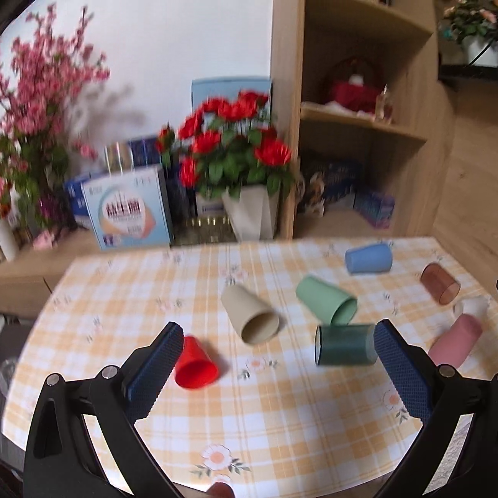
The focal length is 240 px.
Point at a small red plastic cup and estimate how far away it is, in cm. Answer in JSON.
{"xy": [194, 369], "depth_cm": 31.5}
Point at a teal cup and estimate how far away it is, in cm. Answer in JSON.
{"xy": [335, 307], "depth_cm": 36.8}
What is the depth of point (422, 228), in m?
0.718
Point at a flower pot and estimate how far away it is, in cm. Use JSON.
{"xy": [252, 215], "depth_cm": 61.3}
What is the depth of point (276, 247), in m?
0.635
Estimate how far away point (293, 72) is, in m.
0.420
